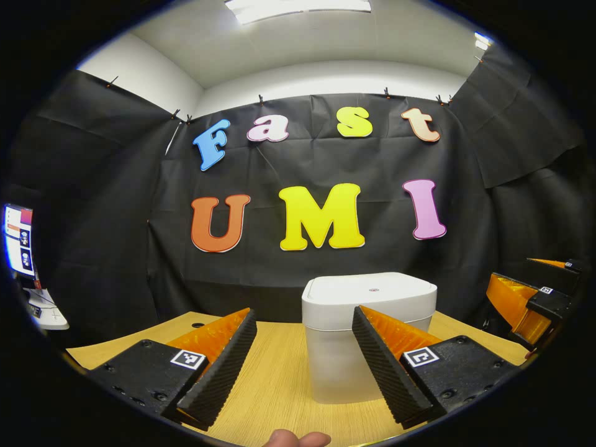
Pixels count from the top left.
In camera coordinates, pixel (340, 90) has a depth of 104.3 cm.
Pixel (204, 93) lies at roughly 133.2 cm from the camera.
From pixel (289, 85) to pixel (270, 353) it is 173.9 cm.
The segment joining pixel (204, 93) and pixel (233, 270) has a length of 182.5 cm.
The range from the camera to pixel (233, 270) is 80.2 cm.
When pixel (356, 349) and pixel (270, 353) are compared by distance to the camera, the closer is pixel (356, 349).
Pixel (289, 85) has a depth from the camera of 114.6 cm.
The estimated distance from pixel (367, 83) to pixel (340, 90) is 25.0 cm.
